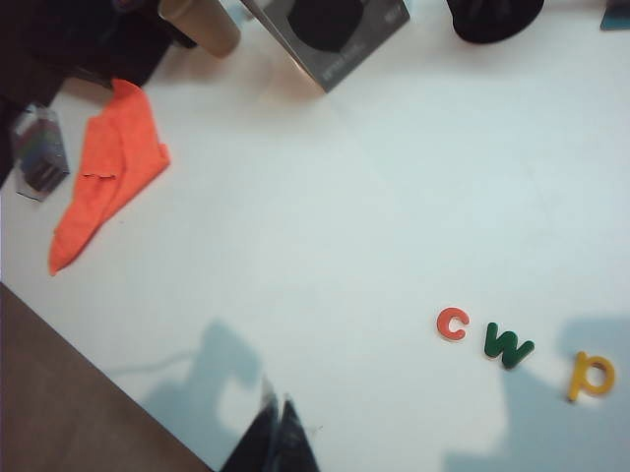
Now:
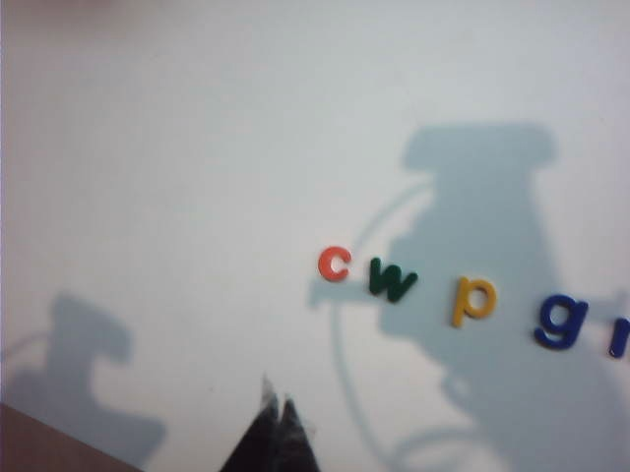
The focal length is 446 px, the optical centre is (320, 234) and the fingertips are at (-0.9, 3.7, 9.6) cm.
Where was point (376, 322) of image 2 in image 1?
[487, 382]
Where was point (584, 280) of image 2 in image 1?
out of view
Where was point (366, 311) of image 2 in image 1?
[479, 371]
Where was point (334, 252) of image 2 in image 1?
[453, 313]
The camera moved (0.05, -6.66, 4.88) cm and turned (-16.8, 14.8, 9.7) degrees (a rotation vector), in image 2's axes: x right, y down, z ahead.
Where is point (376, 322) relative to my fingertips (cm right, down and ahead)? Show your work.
In image 1: (487, 382)
Lens distortion: small
Corrected for the turn = (487, 382) rotated by (16.8, -14.8, -9.7) degrees = (370, 224)
Shift in y = 224 − 322 = -98 px
Pixels from centre = 224 − 234 = -10 px
Depth = (focal length × move down − pixels from centre × move ahead) / shift = (446 × (-6.66) − (-10) × 4.88) / (-98) = (-2970.36 − (-48.8)) / (-98) = -2921.56 / (-98) = 29.8 cm
Right of the camera = (x − centre x) × depth / focal length = (376 − 320) × 29.8 / 446 = 3.7 cm
Down from the camera = (y − centre y) × depth / focal length = (322 − 234) × 29.8 / 446 = 5.9 cm
Offset = (right, down, depth) − fingertips = (3.7, 5.9, 29.8) − (-0.9, 3.7, 9.6) = (4.6, 2.2, 20.2) cm
Between the fingers? no
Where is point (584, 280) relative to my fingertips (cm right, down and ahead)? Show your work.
In image 1: out of view, so can't triangulate
Depth ≈ 26.6 cm
Right of the camera ≈ 15.6 cm
Down from the camera ≈ 2.7 cm
Offset = (right, down, depth) − fingertips = (15.6, 2.7, 26.6) − (-0.9, 3.7, 9.6) = (16.5, -1.0, 17.0) cm
Between the fingers? no
